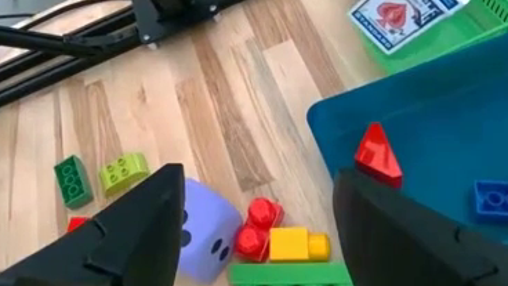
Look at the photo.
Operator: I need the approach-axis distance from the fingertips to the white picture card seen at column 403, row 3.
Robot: Around 38.3 centimeters forward.
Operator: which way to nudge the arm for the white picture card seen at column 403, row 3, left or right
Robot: For the white picture card seen at column 403, row 3, it's right.
